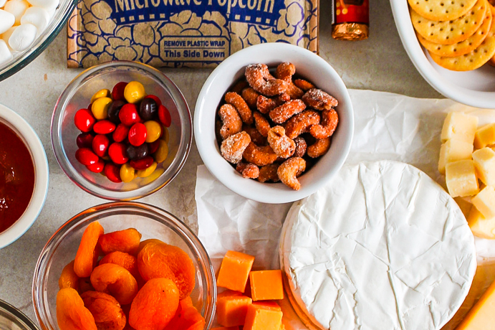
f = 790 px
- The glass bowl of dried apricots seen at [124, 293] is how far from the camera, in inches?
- Approximately 16.6 inches.
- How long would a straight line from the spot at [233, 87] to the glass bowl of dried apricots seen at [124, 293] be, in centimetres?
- They're about 13.1 centimetres apart.
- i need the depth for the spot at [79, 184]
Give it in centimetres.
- Maybe 46.1 centimetres.
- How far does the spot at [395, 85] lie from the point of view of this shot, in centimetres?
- It's roughly 48.6 centimetres from the lens.
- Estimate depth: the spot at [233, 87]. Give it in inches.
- 17.9 inches from the camera.
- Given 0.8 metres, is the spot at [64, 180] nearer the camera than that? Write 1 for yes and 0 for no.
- 1
